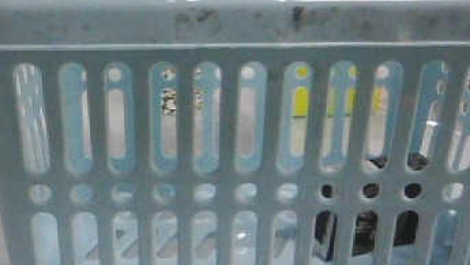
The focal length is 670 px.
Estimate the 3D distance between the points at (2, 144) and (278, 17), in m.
0.14
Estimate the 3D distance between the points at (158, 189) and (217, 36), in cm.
8.5
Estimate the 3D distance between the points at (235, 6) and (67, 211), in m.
0.13
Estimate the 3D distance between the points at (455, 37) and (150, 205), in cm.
14.9
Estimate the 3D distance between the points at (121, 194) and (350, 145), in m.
0.11
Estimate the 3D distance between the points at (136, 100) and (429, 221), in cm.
15.1
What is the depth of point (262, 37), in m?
0.26
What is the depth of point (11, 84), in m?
0.28
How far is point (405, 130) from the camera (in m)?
0.29
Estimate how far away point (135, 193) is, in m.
0.31
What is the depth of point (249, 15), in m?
0.25
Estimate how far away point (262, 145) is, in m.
0.30
